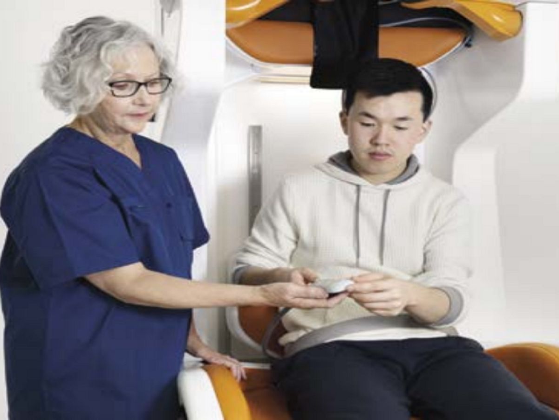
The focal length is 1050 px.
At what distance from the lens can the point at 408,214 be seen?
1855 millimetres

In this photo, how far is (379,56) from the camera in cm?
205

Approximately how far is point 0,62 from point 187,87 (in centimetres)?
97

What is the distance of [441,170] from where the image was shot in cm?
216

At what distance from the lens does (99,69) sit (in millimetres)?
1515

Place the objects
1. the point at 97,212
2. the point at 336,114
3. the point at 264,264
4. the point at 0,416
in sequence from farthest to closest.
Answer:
the point at 0,416
the point at 336,114
the point at 264,264
the point at 97,212

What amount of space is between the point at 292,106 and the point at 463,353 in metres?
0.69

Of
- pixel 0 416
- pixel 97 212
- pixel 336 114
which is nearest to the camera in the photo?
pixel 97 212

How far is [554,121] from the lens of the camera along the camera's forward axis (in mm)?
2825

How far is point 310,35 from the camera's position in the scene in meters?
2.02

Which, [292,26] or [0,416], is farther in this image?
[0,416]

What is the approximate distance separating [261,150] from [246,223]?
0.50 ft

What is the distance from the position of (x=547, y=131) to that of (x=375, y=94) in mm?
1182

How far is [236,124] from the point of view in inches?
84.1

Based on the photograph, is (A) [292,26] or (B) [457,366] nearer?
(B) [457,366]

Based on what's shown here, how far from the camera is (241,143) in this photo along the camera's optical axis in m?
2.14

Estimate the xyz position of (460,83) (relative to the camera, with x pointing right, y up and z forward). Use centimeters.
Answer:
(37, 26, 214)

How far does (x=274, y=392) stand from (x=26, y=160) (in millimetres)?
558

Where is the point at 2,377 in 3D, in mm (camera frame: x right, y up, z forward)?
(-695, -420, 2663)

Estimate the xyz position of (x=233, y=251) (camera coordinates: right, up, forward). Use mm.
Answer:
(-94, -83, 2132)

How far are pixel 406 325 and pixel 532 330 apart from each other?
94 centimetres

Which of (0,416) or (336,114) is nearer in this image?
(336,114)

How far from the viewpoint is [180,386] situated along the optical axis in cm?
156
